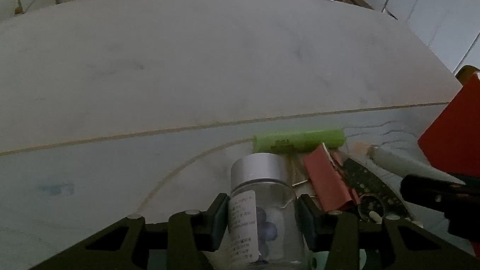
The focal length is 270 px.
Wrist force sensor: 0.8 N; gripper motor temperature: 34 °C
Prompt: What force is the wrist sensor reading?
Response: 0.8 N

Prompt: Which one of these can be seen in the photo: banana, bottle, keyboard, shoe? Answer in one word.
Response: Bottle

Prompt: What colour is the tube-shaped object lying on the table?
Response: Bright green

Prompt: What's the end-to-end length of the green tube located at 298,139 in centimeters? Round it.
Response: That's around 8 centimetres.

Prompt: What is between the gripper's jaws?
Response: A clear bottle with a silver lid and a white label is between the jaws.

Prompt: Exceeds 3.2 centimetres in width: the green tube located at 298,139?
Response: Nope.

